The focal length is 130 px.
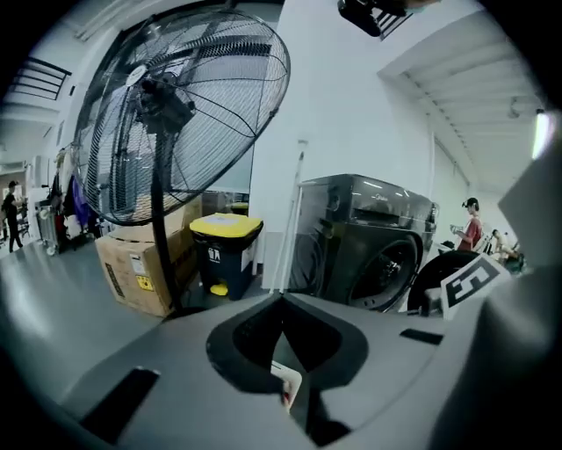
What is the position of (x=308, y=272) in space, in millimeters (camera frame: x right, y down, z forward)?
(136, 211, 596)

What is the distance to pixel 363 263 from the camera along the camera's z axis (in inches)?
15.10

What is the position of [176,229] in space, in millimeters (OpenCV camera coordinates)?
(-676, 18, 748)

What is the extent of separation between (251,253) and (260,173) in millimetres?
611

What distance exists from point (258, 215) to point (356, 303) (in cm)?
86.3

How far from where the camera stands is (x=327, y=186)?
0.462 m

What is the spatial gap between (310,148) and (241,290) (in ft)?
3.952

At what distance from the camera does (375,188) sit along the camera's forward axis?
322 millimetres

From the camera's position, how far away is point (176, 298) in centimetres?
43.3

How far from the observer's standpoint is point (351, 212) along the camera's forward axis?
336mm

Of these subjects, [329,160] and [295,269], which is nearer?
[295,269]

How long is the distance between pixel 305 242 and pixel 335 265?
30.9 cm

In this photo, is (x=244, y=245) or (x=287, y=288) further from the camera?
(x=287, y=288)

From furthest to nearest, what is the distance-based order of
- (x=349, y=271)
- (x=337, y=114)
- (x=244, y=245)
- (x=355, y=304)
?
(x=337, y=114) → (x=244, y=245) → (x=355, y=304) → (x=349, y=271)

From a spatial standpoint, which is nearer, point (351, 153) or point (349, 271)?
point (349, 271)

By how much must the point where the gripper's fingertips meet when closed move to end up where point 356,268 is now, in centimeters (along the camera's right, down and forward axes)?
(24.5, 8.2, 27.8)

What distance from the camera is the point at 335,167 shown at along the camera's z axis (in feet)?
3.363

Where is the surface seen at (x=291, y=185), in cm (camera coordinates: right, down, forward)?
(9.0, -33.2, 101.7)

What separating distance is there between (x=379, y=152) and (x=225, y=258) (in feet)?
5.394

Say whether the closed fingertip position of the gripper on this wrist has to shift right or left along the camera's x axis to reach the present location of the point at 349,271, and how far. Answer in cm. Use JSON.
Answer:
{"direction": "right", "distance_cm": 21.6}

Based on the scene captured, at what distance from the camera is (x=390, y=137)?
1000 millimetres

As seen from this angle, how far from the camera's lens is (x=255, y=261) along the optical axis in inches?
45.10

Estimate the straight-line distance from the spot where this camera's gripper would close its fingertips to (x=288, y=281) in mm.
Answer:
967

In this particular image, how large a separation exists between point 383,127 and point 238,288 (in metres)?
1.988

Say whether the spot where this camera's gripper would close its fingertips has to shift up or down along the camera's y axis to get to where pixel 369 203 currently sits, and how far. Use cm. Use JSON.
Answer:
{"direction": "up", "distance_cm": 12.0}

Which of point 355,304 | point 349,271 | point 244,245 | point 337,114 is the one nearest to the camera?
point 349,271

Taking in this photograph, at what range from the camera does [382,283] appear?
0.562 metres
